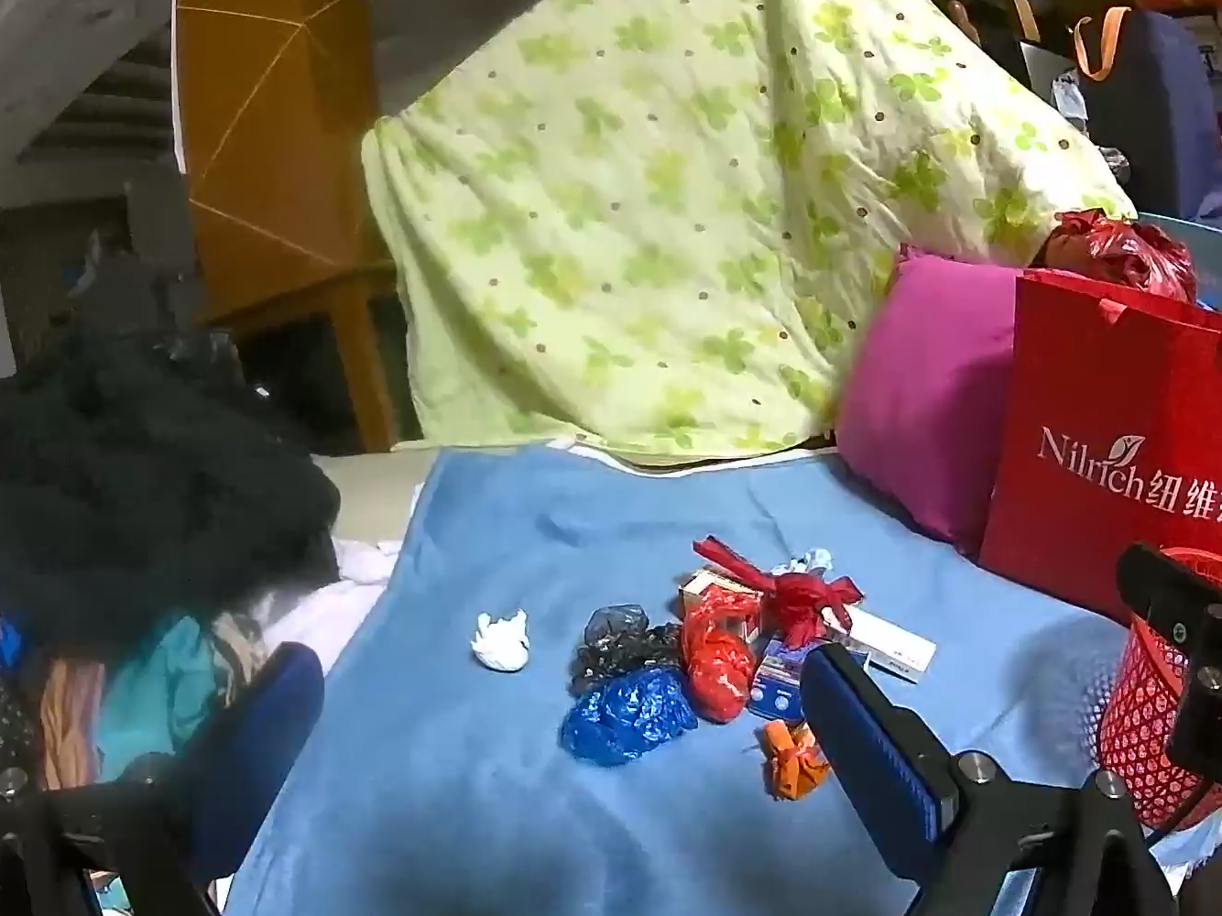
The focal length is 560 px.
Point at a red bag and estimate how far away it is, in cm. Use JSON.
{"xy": [717, 664], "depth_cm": 42.5}
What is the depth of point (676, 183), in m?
1.023
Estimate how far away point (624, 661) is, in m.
0.467
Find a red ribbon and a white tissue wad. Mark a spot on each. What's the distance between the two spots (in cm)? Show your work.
Red ribbon: at (789, 591), depth ≈ 45.9 cm
White tissue wad: at (502, 641), depth ≈ 53.7 cm
Gap across the image ≈ 26.4 cm
Depth gap = 53.7 − 45.9 = 7.8 cm
Distance = √(gap across the image² + depth gap²) = √(26.4² + 7.8²) = 27.5 cm
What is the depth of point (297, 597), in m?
0.751
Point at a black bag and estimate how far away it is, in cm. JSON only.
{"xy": [616, 637], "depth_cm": 49.1}
